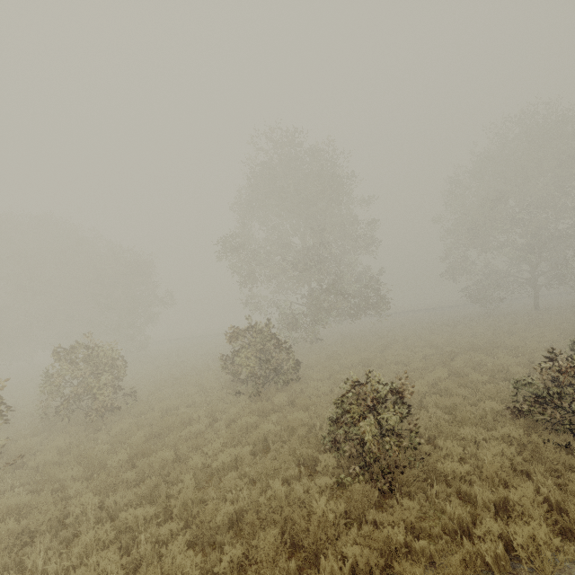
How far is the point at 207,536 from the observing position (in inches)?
201

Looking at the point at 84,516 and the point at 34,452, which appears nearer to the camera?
the point at 84,516

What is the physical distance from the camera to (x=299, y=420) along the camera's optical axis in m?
8.55

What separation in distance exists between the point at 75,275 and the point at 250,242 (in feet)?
68.8

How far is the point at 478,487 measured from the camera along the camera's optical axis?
5.34m

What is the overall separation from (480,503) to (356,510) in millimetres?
2151

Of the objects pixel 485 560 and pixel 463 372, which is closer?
pixel 485 560

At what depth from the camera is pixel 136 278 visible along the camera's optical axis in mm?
29047

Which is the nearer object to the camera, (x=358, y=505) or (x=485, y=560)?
(x=485, y=560)

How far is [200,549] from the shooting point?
16.7 feet

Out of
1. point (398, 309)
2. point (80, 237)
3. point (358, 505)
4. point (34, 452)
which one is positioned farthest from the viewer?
point (398, 309)

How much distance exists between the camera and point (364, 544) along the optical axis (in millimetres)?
4320

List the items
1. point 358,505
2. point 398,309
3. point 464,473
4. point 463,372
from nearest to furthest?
point 358,505 < point 464,473 < point 463,372 < point 398,309

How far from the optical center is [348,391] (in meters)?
6.63

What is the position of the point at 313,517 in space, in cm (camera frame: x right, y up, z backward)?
(42, -374, -466)

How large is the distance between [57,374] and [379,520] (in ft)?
40.4

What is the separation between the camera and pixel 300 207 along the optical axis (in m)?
22.2

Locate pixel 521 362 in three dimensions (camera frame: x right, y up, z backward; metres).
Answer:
(9.97, -3.19, -12.24)

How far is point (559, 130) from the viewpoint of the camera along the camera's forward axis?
23250 millimetres

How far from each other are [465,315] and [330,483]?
30.8 m

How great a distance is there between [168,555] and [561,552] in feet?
19.0

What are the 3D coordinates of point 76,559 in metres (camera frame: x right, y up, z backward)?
(-3.58, -4.62, -4.89)

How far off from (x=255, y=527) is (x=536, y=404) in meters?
6.64
